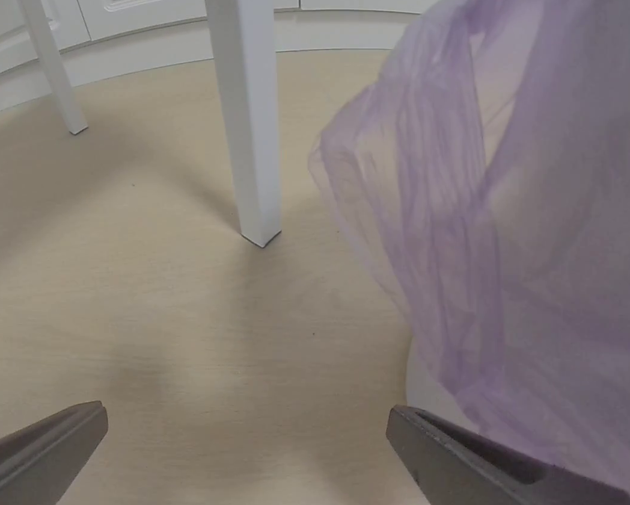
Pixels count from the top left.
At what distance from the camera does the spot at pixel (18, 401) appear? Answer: 14.8 cm
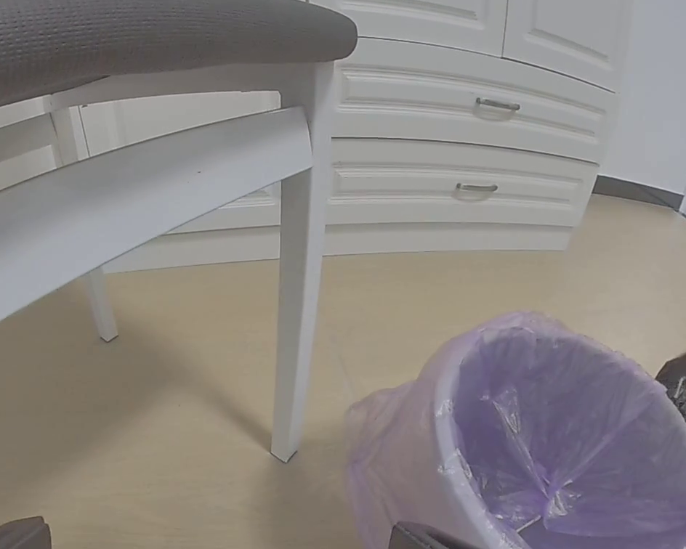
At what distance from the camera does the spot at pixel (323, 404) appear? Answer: 51.2 cm
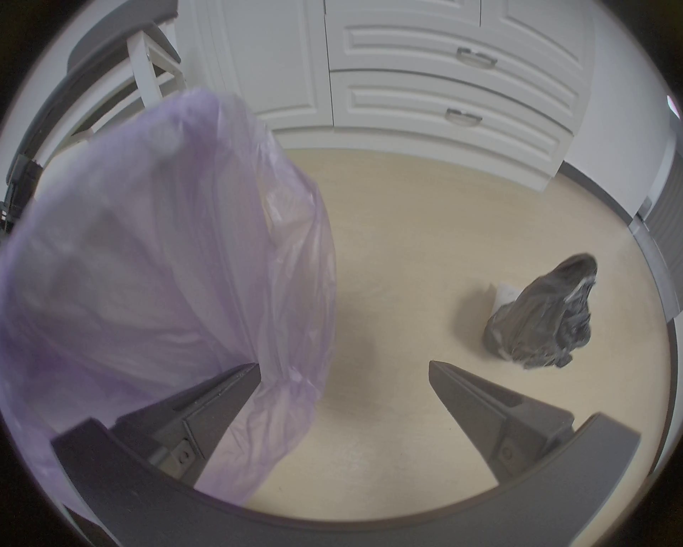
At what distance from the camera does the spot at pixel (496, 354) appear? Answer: 18.6 cm
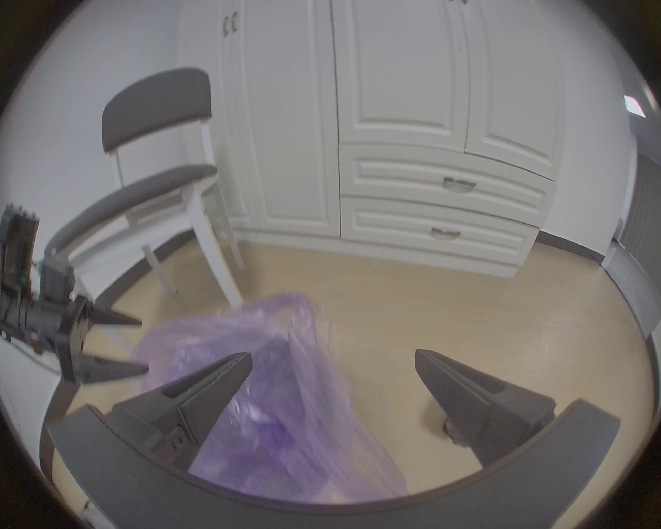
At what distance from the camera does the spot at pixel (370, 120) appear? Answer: 44.3 cm
